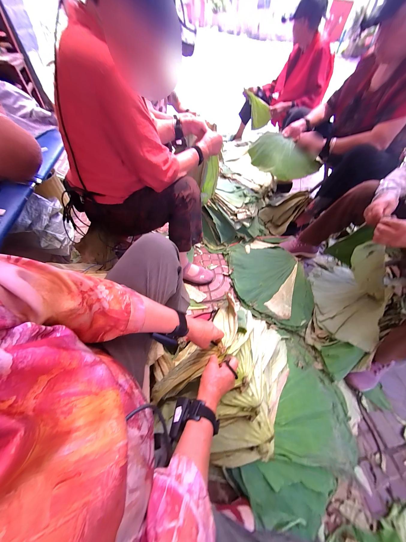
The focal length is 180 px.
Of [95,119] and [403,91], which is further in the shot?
[403,91]

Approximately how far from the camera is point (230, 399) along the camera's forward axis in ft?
1.520

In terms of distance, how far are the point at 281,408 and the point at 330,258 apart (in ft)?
2.736

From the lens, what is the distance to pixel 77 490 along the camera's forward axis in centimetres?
15.0

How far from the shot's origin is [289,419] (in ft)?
1.752

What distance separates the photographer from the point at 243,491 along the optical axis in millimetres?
470

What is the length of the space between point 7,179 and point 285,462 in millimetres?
1193

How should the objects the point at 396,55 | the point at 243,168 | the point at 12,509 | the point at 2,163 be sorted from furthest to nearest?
1. the point at 243,168
2. the point at 396,55
3. the point at 2,163
4. the point at 12,509

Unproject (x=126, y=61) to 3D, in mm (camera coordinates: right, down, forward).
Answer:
(-274, -756, 637)

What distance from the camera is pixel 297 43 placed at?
1265mm

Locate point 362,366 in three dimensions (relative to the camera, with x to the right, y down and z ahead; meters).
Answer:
(0.551, 0.331, 0.612)

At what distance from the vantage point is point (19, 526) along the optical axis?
0.384 feet

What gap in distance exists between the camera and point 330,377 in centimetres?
65.9

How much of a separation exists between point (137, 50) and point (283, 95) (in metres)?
1.371

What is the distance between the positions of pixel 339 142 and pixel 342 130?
0.187 m

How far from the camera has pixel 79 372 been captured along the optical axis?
20.3 centimetres

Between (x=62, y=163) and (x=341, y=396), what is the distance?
2.166m

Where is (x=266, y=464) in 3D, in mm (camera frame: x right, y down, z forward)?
(173, 525, 480)

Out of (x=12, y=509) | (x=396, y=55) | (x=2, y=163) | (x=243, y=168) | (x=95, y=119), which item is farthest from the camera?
(x=243, y=168)

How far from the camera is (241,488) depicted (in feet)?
1.563

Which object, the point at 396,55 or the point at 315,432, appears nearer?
the point at 315,432

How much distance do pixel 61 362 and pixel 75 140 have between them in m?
0.623

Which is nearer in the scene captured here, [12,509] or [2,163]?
[12,509]
